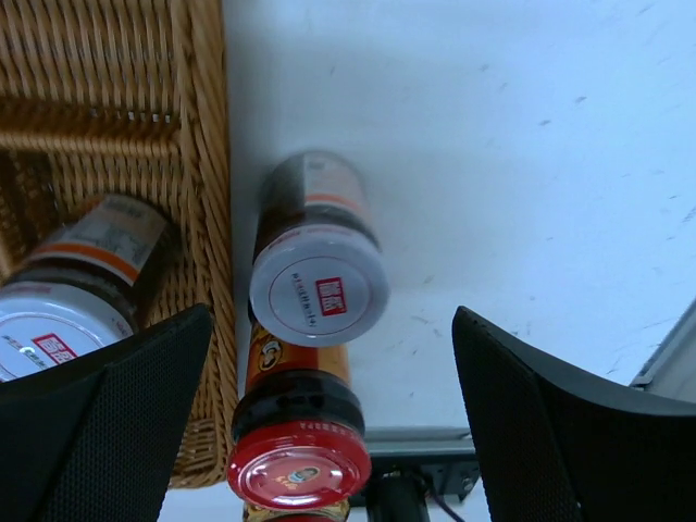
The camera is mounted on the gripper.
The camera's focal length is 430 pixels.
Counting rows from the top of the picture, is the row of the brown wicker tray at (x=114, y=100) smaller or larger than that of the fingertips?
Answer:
The row number is smaller for the brown wicker tray at (x=114, y=100).
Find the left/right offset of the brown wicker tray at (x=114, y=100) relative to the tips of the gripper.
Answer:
My estimate is 4.4 inches to the left.
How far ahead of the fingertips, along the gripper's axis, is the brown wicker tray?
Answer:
Approximately 4.5 inches.
